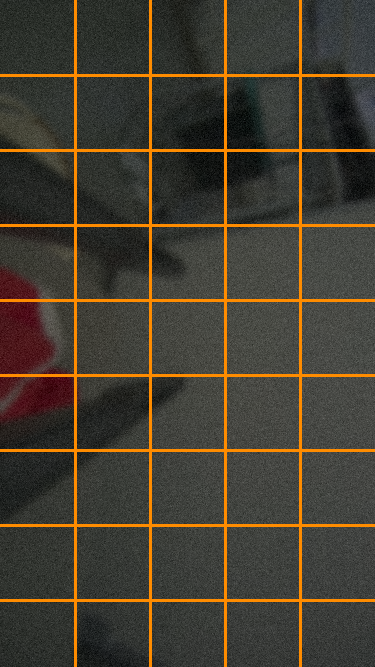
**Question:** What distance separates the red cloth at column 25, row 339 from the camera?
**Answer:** The red cloth at column 25, row 339 has a depth from the camera of 20.1 centimeters.

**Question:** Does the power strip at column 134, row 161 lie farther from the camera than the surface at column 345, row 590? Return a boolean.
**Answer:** True

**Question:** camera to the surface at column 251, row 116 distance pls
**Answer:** The estimated depth of the surface at column 251, row 116 from the camera is 140.7 centimeters.

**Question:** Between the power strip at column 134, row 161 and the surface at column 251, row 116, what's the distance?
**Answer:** The direct distance between the power strip at column 134, row 161 and the surface at column 251, row 116 works out to 81.7 centimeters.

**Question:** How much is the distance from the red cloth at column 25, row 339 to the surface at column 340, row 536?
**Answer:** The straight-line distance between the red cloth at column 25, row 339 and the surface at column 340, row 536 is 57.8 centimeters.

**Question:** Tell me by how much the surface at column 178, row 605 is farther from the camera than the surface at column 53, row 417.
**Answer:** The additional distance from the camera to the surface at column 178, row 605, beyond the surface at column 53, row 417, is 40.8 centimeters.

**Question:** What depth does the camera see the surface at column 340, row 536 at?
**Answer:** The camera depth at the surface at column 340, row 536 is 42.8 centimeters.

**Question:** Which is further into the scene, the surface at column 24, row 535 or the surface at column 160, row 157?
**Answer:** From the camera's viewpoint, the farther of the surface at column 24, row 535 and the surface at column 160, row 157 is the surface at column 160, row 157.

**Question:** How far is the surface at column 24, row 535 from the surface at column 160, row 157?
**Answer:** The estimated distance from the surface at column 160, row 157 to the surface at column 24, row 535 is 159.4 centimeters.

